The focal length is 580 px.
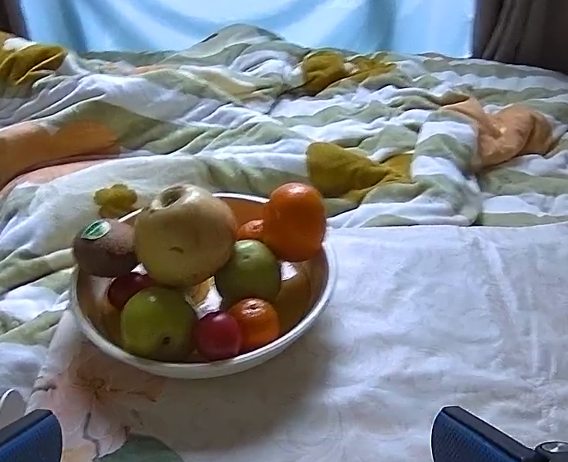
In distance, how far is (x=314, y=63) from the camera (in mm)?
1249

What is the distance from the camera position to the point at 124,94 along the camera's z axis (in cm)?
97.5

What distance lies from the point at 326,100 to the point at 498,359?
2.895 ft

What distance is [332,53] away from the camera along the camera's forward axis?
4.390ft

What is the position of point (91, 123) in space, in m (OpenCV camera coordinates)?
(-0.330, -0.191, 0.952)

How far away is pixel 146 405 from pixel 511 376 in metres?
0.25

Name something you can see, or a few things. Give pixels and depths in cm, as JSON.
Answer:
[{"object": "kiwi", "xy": [105, 249], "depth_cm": 38.3}, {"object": "floral cloth", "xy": [517, 330], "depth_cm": 40.5}, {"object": "big yellow apple", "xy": [185, 245], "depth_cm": 35.9}, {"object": "cream bowl", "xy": [308, 319], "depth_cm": 37.5}, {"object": "small red fruit", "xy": [217, 334], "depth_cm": 35.2}]

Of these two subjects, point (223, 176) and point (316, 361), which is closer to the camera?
point (316, 361)

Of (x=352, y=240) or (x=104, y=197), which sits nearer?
(x=352, y=240)

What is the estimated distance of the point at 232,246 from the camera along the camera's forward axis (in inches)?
15.04

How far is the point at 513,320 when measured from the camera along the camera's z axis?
415 mm

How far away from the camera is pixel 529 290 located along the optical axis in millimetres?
441

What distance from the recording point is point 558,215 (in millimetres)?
839

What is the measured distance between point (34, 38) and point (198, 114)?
0.85 meters

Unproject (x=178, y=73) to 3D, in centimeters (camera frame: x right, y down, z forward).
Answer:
(-19.6, -30.1, 106.0)

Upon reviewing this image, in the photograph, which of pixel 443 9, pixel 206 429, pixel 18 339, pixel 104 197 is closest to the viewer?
pixel 206 429

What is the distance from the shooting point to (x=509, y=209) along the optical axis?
2.865ft

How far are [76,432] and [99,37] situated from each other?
1489 mm
